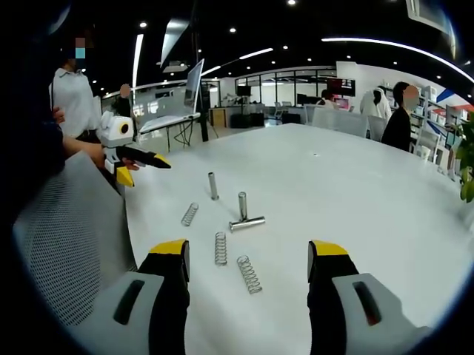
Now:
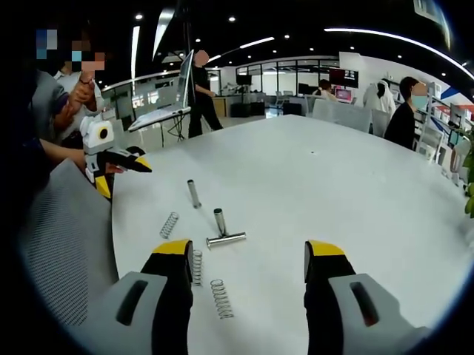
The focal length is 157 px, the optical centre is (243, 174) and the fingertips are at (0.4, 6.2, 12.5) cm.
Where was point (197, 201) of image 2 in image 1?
[215, 193]
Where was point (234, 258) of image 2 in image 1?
[256, 239]
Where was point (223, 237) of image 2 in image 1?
[244, 221]
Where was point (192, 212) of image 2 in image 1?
[211, 203]
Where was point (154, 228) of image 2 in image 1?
[174, 217]
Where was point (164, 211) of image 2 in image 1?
[183, 202]
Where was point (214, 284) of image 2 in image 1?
[240, 261]
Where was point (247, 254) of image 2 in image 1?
[267, 235]
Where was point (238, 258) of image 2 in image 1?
[259, 239]
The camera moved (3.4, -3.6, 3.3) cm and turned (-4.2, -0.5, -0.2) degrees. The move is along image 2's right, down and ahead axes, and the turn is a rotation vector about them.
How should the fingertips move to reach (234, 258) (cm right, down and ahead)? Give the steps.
In image 1: (256, 239)
Lens distortion: too large to triangulate
Estimated depth ≈ 19.4 cm
Right of the camera ≈ -1.2 cm
Down from the camera ≈ 11.7 cm
From the fingertips = (right, down, depth) − fingertips = (-1.2, 11.7, 19.4) − (0.4, 6.2, 12.5) = (-1.6, 5.5, 6.9) cm
Is that point where the fingertips would close? no
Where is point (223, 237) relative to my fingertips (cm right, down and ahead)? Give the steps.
In image 1: (244, 221)
Lens distortion: too large to triangulate
Estimated depth ≈ 22.1 cm
Right of the camera ≈ -3.0 cm
Down from the camera ≈ 9.5 cm
From the fingertips = (right, down, depth) − fingertips = (-3.0, 9.5, 22.1) − (0.4, 6.2, 12.5) = (-3.4, 3.3, 9.6) cm
Is that point where the fingertips would close? no
